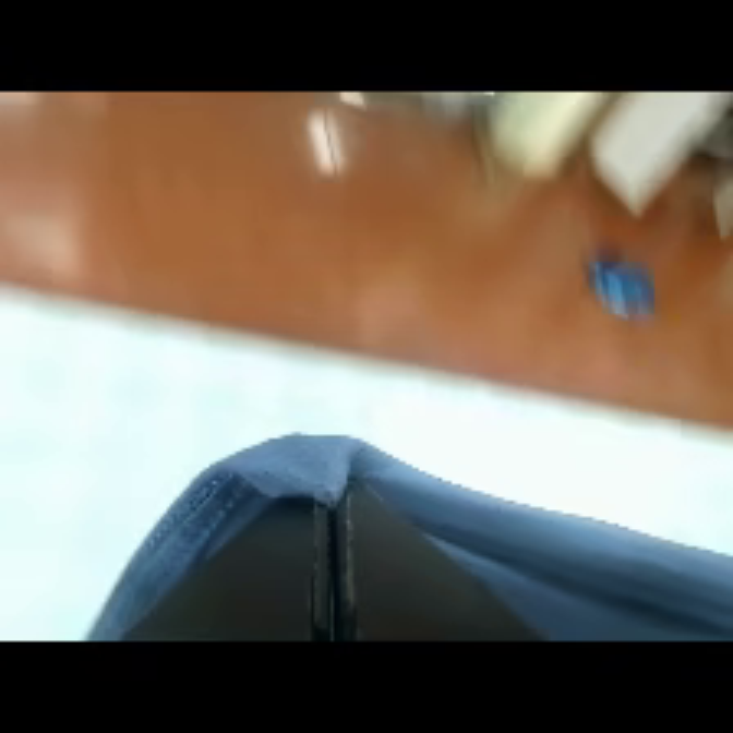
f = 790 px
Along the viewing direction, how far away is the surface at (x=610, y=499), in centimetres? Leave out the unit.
76.2
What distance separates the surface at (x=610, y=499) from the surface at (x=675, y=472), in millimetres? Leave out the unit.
103
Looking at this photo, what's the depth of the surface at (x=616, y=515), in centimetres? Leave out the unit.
75.6
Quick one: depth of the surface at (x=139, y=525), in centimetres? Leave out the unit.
60.5
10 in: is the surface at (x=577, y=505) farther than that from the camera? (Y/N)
Y
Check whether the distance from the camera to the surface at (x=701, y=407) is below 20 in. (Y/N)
N
